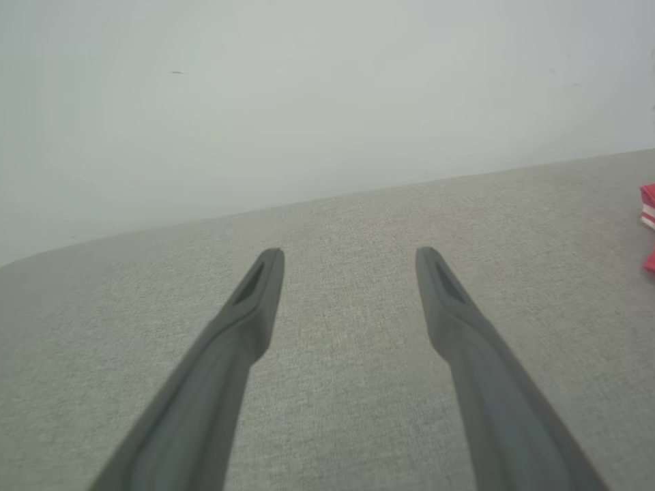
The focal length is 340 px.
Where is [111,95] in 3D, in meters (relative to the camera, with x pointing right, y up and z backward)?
(-0.317, 0.221, -0.505)

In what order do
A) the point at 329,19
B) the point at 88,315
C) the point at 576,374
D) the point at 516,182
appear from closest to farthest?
the point at 576,374, the point at 88,315, the point at 516,182, the point at 329,19

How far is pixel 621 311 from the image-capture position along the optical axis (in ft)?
0.662

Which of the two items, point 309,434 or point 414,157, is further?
point 414,157

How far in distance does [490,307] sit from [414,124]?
411 millimetres

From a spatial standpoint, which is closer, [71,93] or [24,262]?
[24,262]

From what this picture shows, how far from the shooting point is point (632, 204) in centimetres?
29.9

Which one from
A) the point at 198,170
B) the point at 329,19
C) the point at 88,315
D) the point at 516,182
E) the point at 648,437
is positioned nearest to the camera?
the point at 648,437

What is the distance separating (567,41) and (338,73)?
38.4 cm

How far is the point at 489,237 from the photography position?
289 mm

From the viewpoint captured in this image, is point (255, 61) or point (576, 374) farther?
point (255, 61)

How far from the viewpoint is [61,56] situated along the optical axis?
18.65 inches

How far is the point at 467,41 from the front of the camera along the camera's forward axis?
48.2cm

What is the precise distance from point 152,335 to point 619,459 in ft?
0.978

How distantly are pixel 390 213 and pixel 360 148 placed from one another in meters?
0.244

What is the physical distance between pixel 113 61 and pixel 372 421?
1.866ft

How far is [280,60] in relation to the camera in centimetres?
48.8

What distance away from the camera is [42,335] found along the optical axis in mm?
288

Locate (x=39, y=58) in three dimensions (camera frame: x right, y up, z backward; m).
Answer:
(-0.401, 0.261, -0.473)

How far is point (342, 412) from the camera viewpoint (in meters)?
0.187

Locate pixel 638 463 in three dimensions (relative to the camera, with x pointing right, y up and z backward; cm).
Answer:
(14.8, -10.6, -14.0)

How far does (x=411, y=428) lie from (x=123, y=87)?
0.574m

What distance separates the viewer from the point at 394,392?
19.0 centimetres
